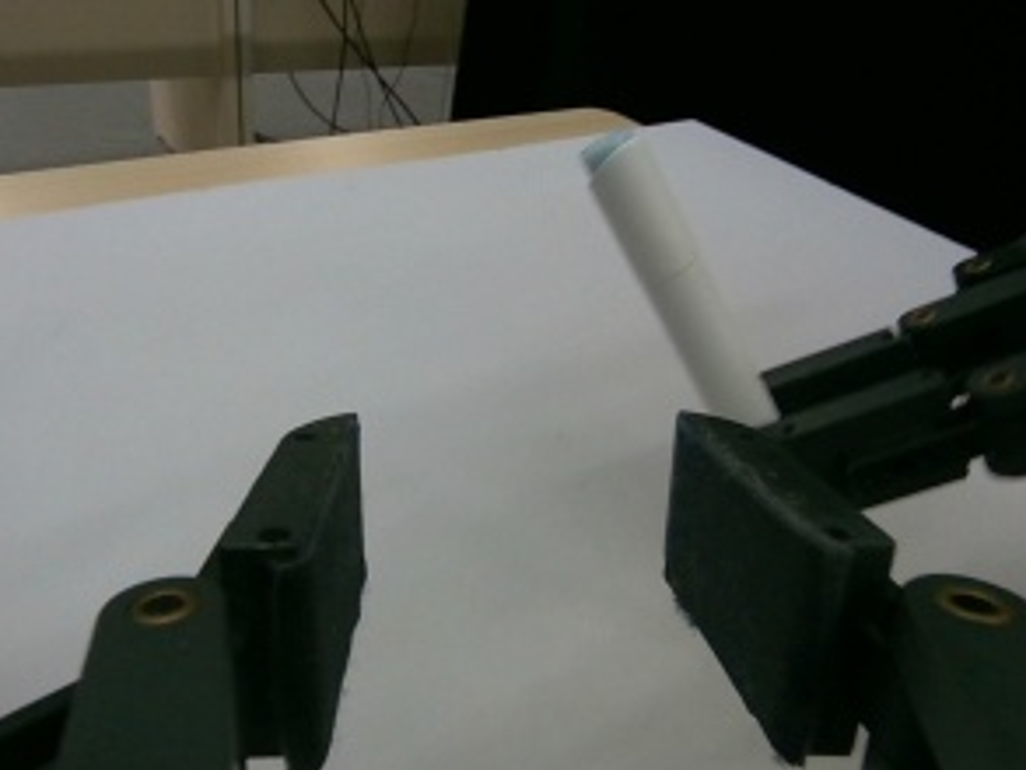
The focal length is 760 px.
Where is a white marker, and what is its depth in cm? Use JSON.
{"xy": [628, 183], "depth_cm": 13.8}
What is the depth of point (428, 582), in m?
0.224
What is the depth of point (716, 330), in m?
0.147
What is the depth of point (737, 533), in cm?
8.1
